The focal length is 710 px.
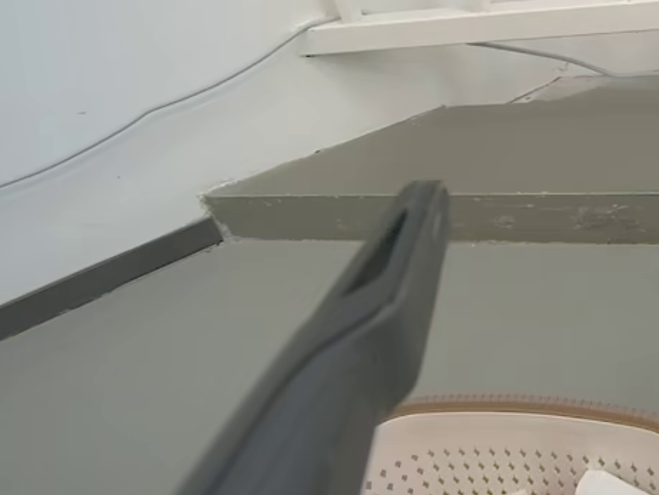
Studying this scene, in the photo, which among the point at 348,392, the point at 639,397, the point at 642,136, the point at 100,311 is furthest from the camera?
the point at 100,311

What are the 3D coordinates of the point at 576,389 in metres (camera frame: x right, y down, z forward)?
(0.232, 0.141, 0.663)

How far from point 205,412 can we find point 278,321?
0.135 m

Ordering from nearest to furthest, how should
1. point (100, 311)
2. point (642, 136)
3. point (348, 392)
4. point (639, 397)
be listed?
point (348, 392) < point (639, 397) < point (642, 136) < point (100, 311)

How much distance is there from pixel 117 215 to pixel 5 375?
23.0cm

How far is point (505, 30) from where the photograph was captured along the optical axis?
0.840 m

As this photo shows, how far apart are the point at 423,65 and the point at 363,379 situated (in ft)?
3.383

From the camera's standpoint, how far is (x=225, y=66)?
3.305ft

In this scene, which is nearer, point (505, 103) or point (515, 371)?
point (515, 371)

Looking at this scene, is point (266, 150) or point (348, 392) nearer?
point (348, 392)

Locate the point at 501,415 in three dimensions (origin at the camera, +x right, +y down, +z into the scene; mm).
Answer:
(123, 123, 520)

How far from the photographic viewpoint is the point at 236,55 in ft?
3.288

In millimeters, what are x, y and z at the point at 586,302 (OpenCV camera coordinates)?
(277, 66, 749)

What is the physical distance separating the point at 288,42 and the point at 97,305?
0.443m

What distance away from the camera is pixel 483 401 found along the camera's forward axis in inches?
20.45

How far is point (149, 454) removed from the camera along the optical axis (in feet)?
2.741

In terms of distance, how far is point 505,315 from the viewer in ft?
2.569

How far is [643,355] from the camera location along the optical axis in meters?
0.662

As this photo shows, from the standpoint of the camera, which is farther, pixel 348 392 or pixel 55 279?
pixel 55 279

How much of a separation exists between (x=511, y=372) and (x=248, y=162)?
21.02 inches

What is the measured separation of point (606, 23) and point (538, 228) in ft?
0.871

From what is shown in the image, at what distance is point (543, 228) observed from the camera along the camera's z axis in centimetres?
83.9

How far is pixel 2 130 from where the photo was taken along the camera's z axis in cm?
99.6
